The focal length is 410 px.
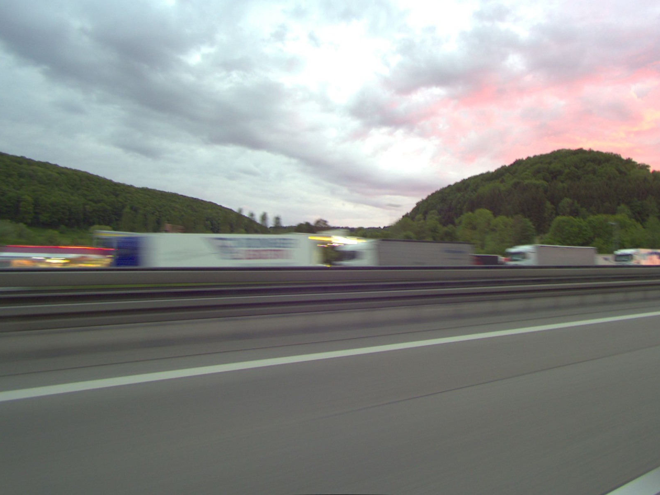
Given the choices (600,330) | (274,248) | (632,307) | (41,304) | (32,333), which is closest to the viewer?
(32,333)

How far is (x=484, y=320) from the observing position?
9615mm

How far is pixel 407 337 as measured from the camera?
749cm

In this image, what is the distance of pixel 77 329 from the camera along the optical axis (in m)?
5.61

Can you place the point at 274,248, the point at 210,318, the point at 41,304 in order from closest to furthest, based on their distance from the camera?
the point at 210,318, the point at 41,304, the point at 274,248

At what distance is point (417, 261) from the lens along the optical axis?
41.7m

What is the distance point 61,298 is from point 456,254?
1631 inches

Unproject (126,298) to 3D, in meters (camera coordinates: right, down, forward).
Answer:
(-4.08, 0.99, 8.29)

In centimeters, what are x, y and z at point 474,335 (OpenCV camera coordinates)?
(281, 164, 780)

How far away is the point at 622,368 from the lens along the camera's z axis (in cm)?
555

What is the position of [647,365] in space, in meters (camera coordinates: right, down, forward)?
(4.53, 1.62, 5.63)

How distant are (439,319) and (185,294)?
5616 mm

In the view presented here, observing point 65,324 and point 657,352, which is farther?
point 657,352

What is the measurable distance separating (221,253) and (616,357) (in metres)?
29.6

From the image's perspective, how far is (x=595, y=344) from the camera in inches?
277

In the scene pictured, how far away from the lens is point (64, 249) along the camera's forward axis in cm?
6135

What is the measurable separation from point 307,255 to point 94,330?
30.3m

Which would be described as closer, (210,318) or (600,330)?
(210,318)

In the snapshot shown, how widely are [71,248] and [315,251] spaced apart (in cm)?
4421

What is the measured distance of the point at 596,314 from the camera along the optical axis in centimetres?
1092

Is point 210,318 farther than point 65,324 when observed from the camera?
Yes

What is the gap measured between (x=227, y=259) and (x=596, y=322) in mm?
27528

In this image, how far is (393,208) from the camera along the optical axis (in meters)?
38.6
